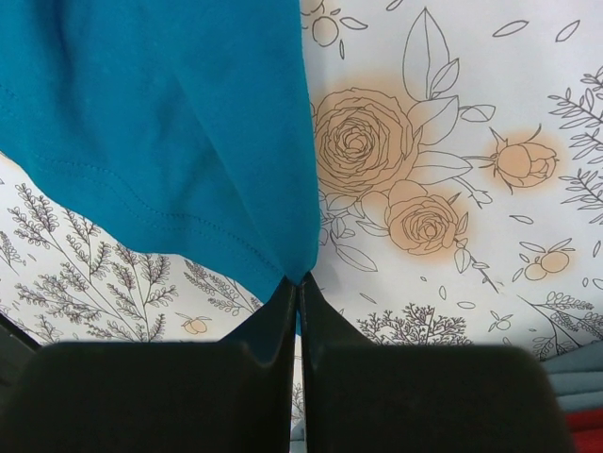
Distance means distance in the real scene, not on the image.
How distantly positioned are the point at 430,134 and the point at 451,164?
0.014m

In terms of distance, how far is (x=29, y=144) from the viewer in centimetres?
14.6

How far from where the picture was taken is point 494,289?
6.01 inches

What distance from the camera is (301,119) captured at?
0.396ft

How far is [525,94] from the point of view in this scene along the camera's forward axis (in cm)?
11.3

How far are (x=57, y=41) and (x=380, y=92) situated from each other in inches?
4.39

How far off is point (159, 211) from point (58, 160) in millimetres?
45

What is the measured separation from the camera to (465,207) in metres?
0.136

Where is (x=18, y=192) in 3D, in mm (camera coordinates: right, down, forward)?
(-130, -18, 168)

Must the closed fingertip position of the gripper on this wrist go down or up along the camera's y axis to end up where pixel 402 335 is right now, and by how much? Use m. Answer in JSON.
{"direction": "down", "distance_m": 0.030}

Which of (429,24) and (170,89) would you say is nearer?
(429,24)

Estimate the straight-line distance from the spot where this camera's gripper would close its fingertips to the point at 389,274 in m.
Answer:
0.039

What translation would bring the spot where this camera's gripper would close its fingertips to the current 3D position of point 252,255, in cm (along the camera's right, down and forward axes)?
(-2.0, -0.9, 1.0)

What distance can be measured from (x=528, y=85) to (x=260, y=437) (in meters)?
0.120

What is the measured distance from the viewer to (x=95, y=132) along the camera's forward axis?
0.143m

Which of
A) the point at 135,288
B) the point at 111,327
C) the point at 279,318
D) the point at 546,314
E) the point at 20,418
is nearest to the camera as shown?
the point at 20,418

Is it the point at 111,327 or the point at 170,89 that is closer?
the point at 170,89

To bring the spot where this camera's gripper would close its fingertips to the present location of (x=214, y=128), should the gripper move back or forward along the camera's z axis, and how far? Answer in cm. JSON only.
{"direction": "back", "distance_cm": 2.2}

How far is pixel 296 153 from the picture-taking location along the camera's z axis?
0.126 metres

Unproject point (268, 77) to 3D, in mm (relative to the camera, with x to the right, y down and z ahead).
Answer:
(-10, -48, 116)

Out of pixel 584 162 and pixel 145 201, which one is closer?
pixel 584 162

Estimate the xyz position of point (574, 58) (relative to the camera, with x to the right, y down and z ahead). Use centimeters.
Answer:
(7.9, -5.0, 10.6)

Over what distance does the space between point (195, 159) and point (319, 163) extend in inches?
1.86

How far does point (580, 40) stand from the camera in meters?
0.103

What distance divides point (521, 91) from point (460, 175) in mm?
31

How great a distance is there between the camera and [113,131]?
0.463 feet

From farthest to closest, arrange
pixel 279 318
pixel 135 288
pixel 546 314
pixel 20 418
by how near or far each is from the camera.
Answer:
pixel 135 288
pixel 546 314
pixel 279 318
pixel 20 418
